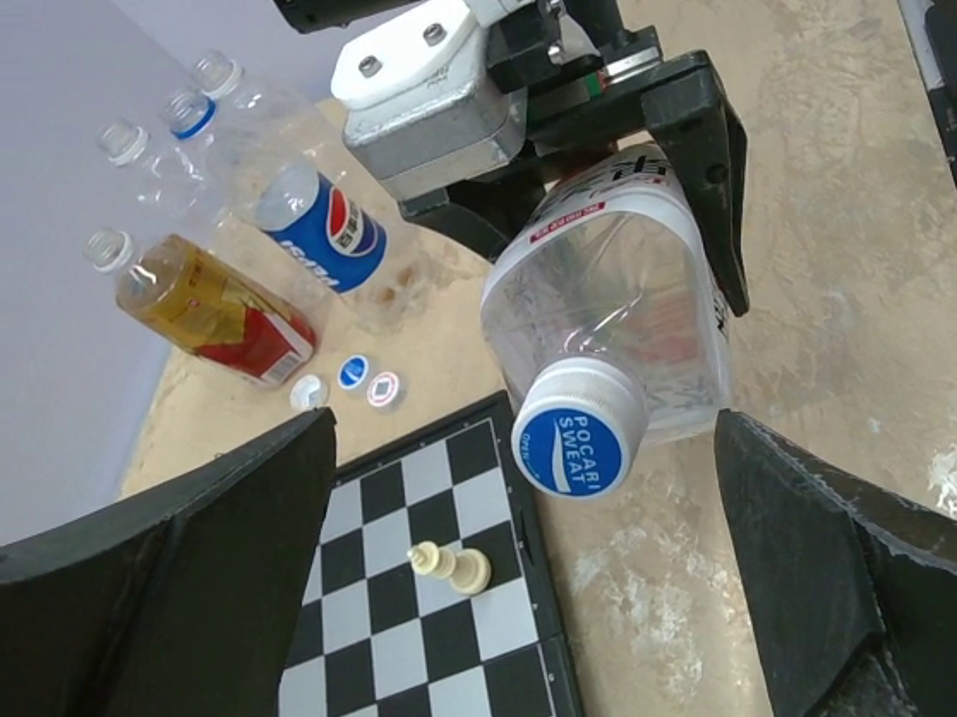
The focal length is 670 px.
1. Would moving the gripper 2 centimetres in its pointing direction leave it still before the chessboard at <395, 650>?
Yes
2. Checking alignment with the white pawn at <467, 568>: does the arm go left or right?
left
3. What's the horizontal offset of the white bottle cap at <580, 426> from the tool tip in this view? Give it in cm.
Just about 1.3 centimetres to the right.
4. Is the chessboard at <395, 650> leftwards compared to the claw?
Yes
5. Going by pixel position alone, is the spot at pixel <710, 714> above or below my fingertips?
The spot at pixel <710, 714> appears below the fingertips in the picture.
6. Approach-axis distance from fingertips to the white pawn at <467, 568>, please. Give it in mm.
67 millimetres along the approach axis.
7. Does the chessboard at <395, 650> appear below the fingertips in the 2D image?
Yes.
